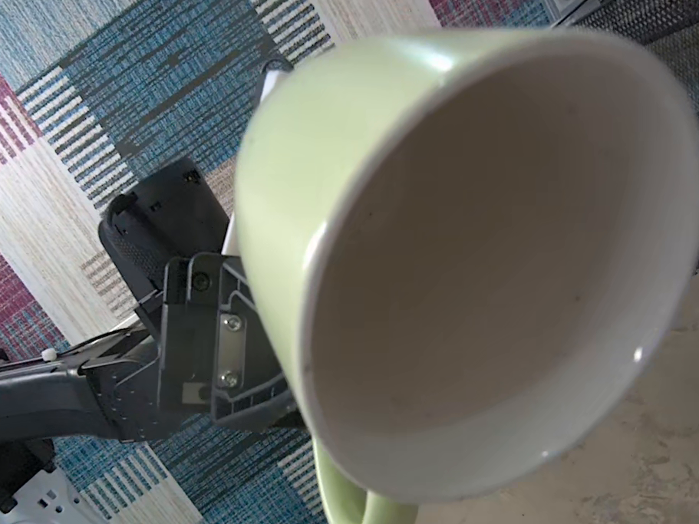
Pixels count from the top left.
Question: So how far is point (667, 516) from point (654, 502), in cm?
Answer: 2.2 centimetres

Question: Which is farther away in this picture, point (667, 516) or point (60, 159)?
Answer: point (60, 159)

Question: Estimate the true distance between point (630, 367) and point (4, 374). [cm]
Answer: 47.1 centimetres

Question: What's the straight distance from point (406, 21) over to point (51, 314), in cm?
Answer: 63.7 centimetres

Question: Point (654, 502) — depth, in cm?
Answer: 47.5 centimetres

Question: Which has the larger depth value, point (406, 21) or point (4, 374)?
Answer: point (406, 21)

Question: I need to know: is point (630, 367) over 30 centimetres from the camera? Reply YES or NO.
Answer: NO

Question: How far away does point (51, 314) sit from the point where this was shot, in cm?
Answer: 72.6 centimetres

